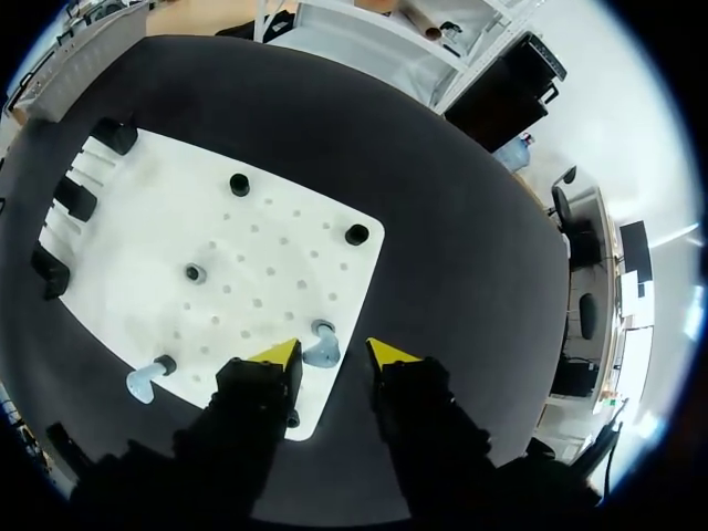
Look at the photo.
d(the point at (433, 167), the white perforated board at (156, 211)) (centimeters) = 23
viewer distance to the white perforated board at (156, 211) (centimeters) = 12
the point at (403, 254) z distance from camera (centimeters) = 17
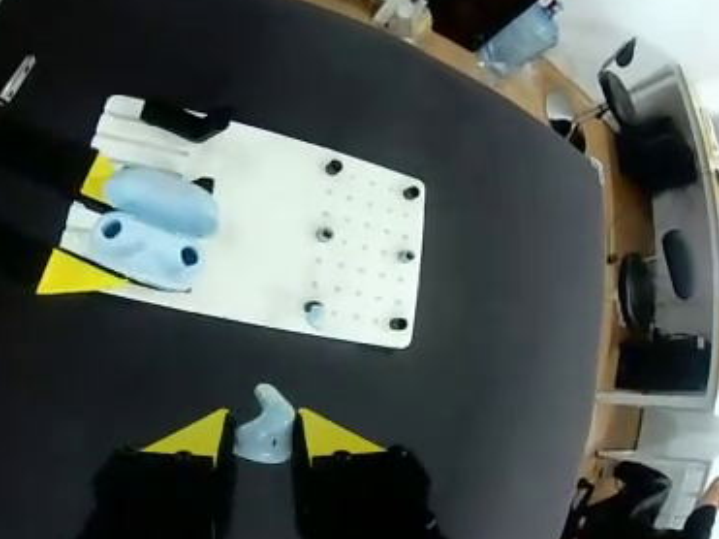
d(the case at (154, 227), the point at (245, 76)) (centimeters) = 24
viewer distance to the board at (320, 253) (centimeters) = 33
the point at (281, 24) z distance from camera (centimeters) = 36
